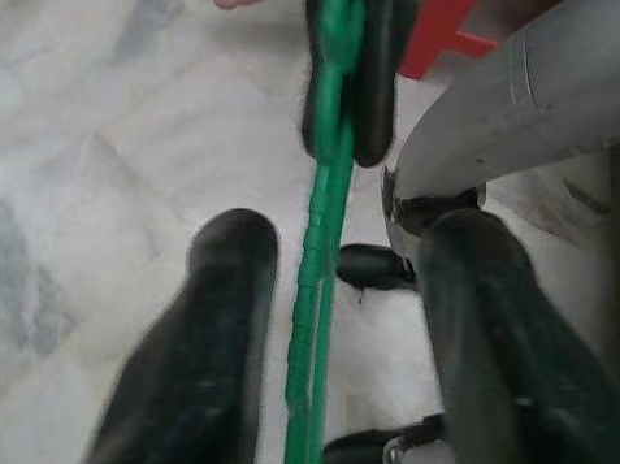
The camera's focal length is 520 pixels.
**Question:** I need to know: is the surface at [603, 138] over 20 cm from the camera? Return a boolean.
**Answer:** true

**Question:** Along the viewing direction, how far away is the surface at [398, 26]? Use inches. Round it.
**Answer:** 6 in

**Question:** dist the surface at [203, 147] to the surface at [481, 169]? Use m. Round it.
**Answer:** 0.58 m

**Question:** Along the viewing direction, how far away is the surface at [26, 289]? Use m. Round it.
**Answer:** 0.77 m

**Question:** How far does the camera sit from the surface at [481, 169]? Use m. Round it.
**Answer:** 0.40 m

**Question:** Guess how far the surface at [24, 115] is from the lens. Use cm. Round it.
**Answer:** 86 cm

